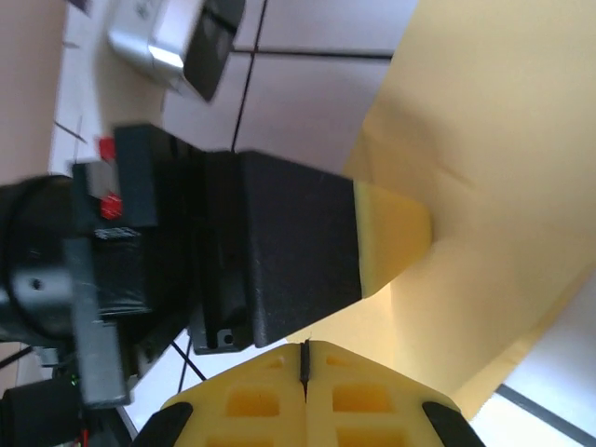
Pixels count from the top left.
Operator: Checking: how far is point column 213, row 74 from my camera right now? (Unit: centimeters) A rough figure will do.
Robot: 14cm
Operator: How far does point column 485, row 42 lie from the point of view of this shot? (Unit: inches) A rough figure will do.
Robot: 5in
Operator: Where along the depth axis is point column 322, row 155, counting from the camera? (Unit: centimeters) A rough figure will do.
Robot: 17cm
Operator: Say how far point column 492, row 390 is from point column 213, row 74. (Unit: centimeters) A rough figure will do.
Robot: 15cm
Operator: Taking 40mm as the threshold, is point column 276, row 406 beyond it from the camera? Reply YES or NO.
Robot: YES
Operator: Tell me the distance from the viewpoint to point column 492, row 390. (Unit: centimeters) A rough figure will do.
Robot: 12cm
